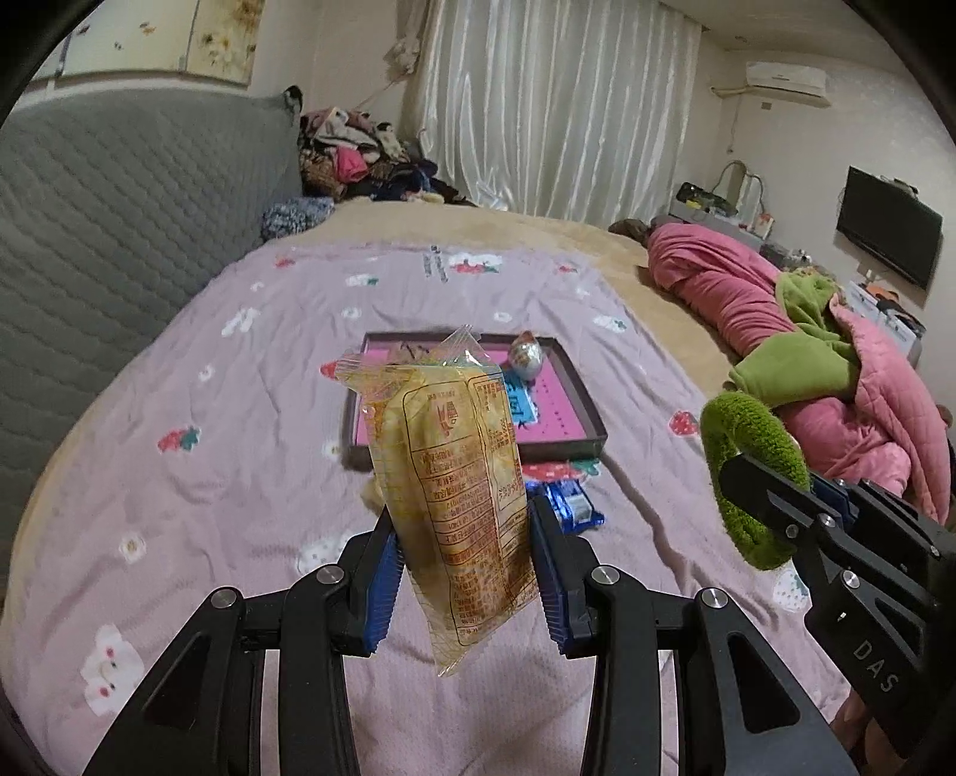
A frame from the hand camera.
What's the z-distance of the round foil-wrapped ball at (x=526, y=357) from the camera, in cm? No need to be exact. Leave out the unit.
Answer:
51
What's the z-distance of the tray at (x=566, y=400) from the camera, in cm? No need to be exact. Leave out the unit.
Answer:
52
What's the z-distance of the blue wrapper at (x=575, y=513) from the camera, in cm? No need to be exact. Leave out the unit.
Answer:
34
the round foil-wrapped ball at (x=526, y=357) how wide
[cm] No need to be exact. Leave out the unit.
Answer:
6
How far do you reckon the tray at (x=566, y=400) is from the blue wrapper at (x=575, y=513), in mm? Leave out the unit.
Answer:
213
